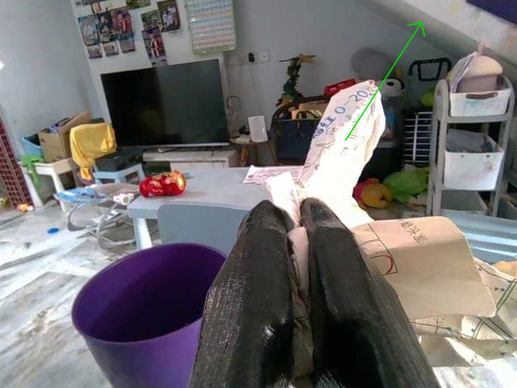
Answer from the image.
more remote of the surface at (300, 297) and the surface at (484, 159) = The surface at (484, 159).
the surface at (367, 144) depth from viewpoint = 0.12 m.
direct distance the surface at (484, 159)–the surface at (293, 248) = 1.45 m.
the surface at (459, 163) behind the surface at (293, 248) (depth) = 1.20 m.
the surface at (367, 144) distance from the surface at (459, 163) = 1.37 m.
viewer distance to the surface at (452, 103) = 1.26 m.
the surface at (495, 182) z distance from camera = 1.25 m.
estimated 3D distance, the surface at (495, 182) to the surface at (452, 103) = 0.35 m.
